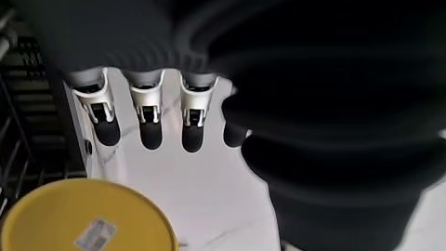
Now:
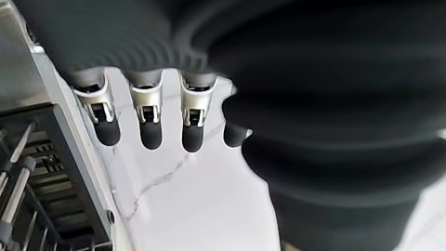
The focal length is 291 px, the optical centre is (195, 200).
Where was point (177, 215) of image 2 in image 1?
[156, 165]
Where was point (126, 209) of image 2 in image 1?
[105, 149]
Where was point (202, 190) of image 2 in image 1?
hidden
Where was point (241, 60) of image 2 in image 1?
on the gripper
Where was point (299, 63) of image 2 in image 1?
on the gripper
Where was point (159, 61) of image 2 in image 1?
on the gripper
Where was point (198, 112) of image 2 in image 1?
on the gripper
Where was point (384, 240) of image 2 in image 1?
on the gripper
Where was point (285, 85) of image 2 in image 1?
on the gripper
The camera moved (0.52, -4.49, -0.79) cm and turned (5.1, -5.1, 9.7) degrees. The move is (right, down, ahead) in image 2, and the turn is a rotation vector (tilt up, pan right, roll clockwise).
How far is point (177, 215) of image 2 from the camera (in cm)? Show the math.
Same point in image 1: (156, 165)
Lens distortion: small
Without the rotation = (156, 165) rotated by (-5.1, 5.1, -9.7) degrees = (179, 196)
Parallax in y = 196 - 215 = -19 px
Pixels from centre = 196 - 200 = -4 px
Depth = (focal length · move down - pixels from centre · move ahead) / parallax = (291 · (-4.49) - (-4) · (-0.79)) / (-19) = (-1306.59 - 3.16) / (-19) = -1309.75 / (-19) = 68.9 cm
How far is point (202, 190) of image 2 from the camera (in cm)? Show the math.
Same point in image 1: hidden, so can't triangulate
Depth ≈ 65.0 cm
